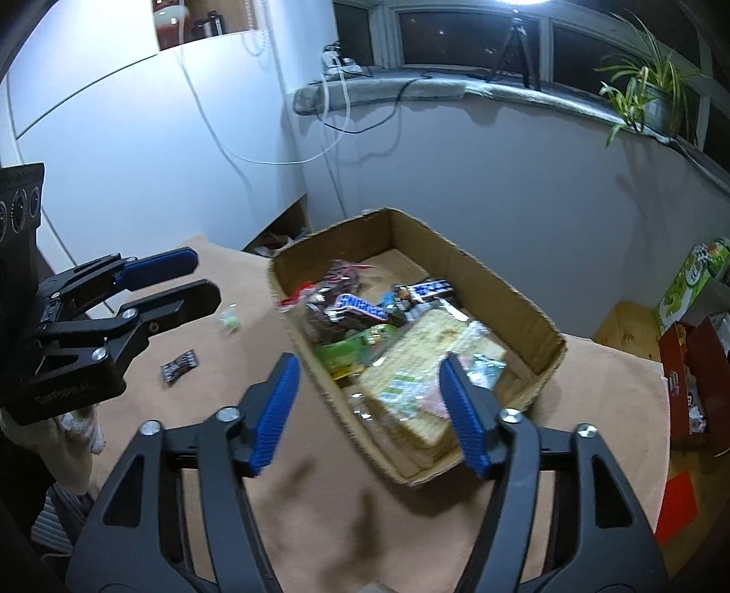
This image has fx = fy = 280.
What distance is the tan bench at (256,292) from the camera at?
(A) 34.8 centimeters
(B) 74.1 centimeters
(A)
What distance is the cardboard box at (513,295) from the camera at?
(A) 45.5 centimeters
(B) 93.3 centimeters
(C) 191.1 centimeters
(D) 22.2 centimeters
(D)
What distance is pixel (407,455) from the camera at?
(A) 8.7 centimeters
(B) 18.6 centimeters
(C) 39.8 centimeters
(B)
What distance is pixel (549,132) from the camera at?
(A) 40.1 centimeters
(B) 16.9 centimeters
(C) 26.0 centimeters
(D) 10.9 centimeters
(A)
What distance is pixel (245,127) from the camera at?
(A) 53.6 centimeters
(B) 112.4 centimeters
(A)
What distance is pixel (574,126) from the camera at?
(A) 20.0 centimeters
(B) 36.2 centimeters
(B)
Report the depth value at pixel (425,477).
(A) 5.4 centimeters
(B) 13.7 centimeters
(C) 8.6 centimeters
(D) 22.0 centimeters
(B)
